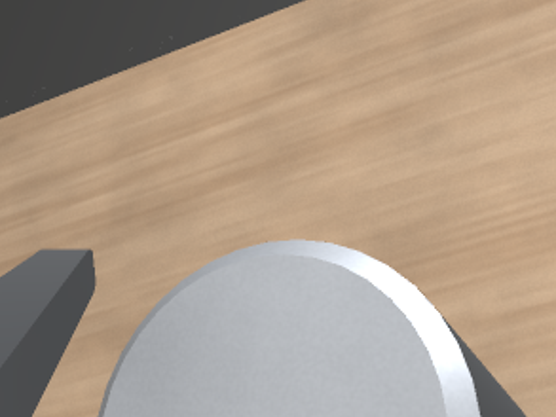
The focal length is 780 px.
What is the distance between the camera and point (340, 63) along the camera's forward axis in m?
0.29

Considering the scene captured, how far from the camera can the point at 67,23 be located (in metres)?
1.78

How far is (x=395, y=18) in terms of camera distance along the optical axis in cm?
28.7

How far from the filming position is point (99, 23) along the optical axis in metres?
1.74

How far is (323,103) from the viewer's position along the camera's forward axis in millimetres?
286

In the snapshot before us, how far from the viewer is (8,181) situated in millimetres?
334

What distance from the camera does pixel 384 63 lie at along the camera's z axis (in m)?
0.28

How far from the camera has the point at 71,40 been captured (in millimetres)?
1751
